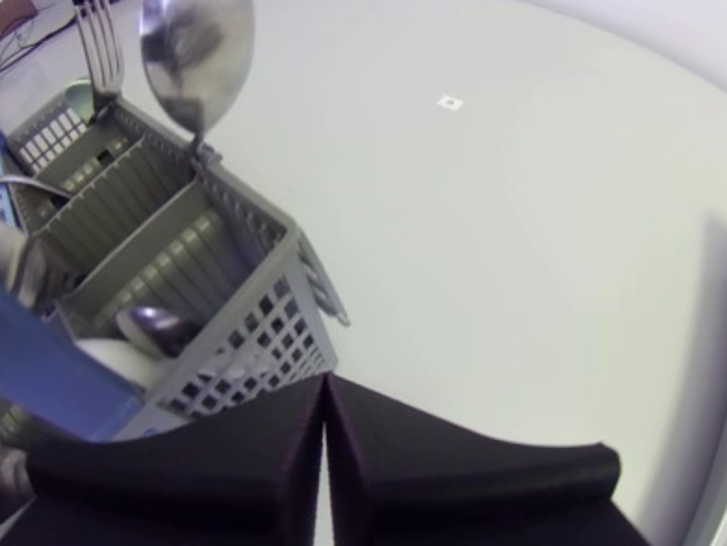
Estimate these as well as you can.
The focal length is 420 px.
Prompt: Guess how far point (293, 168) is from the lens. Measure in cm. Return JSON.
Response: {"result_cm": 30.1}

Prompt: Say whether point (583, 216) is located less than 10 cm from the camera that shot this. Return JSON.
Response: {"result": false}

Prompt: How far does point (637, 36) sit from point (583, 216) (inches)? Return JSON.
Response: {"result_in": 13.5}

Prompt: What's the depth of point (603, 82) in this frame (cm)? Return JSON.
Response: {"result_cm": 32.9}

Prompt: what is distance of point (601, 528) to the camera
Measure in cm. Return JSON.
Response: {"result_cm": 3.8}

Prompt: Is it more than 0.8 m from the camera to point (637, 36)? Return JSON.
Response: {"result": false}

